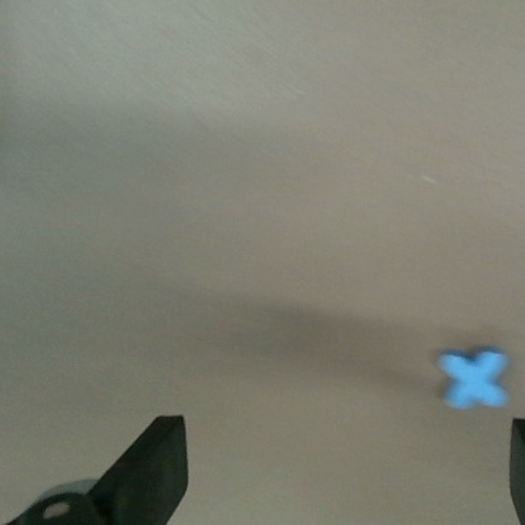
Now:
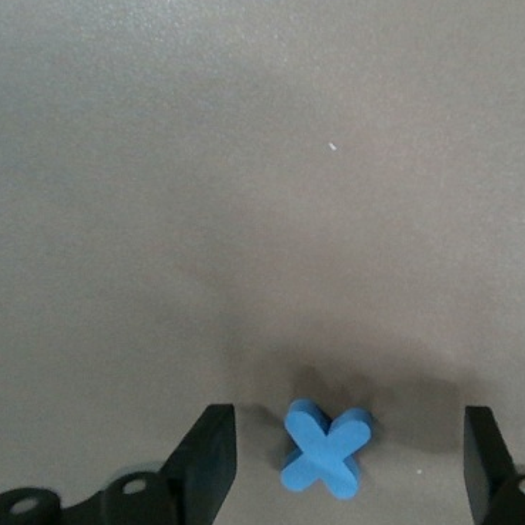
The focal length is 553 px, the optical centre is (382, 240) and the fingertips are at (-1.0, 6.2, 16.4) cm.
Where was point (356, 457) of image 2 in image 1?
[501, 378]
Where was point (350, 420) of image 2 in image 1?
[489, 354]
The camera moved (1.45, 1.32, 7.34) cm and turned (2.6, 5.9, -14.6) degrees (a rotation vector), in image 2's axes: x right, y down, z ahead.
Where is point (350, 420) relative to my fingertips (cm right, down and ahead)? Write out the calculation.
In image 1: (489, 354)
Lens distortion: small
Corrected for the turn = (489, 354) rotated by (-2.6, -5.9, 14.6) degrees = (397, 395)
Shift in x = 397 − 350 = 47 px
Pixels from centre = 397 − 382 = 15 px
Depth = (focal length × move right − pixels from centre × move ahead) ÷ shift = (553 × 1.45 − 15 × 7.34) ÷ 47 = (801.85 − 110.1) ÷ 47 = 691.75 ÷ 47 = 14.7 cm
Right of the camera = (x − centre x) × depth ÷ focal length = (350 − 382) × 14.7 ÷ 553 = -0.9 cm
Down from the camera = (y − centre y) × depth ÷ focal length = (420 − 240) × 14.7 ÷ 553 = 4.8 cm
From the fingertips = (right, down, depth) − fingertips = (-0.9, 4.8, 14.7) − (-1.0, 6.2, 16.4) = (0.1, -1.4, -1.7) cm
Would the fingertips close on that exact spot? maybe
